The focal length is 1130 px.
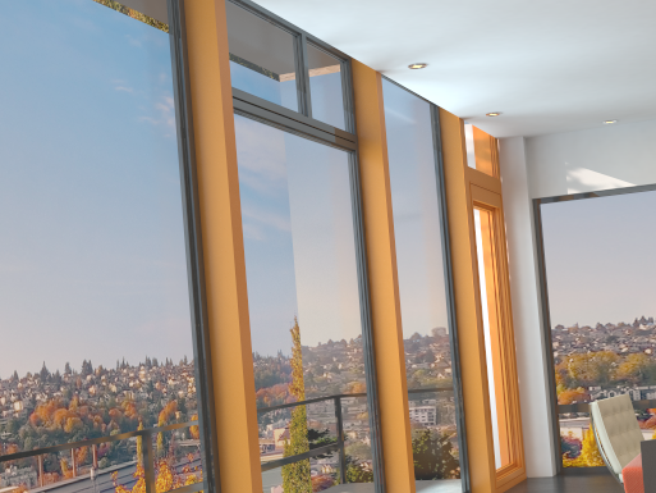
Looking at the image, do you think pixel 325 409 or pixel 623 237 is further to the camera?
pixel 623 237

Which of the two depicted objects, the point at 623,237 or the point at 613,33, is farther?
the point at 623,237

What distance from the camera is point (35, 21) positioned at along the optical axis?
4.54m

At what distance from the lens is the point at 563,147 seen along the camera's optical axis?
10.5 metres

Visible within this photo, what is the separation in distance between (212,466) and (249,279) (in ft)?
3.55

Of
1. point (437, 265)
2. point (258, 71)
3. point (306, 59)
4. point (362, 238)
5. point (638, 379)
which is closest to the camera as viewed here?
point (258, 71)

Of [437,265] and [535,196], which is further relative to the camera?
[535,196]

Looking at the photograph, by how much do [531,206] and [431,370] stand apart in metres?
2.56

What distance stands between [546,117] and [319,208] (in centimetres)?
343

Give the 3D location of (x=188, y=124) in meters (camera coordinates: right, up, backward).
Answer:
(-0.66, 0.58, -5.51)

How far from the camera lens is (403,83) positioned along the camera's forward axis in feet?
26.4

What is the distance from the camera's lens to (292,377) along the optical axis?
633 centimetres

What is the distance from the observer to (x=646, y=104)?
9412 mm

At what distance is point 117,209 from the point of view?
4916 millimetres

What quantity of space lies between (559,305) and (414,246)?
2.49 meters

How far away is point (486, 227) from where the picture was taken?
1025 cm

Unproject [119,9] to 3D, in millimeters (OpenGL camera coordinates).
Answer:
(-917, 1041, -5120)

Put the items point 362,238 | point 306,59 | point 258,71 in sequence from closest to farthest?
point 258,71
point 306,59
point 362,238

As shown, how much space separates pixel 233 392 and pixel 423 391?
3263mm

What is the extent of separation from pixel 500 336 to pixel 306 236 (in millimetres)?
4021

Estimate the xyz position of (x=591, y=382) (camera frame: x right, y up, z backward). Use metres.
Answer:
(2.43, -1.25, -10.32)

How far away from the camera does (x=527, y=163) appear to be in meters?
10.6

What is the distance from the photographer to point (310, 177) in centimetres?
687
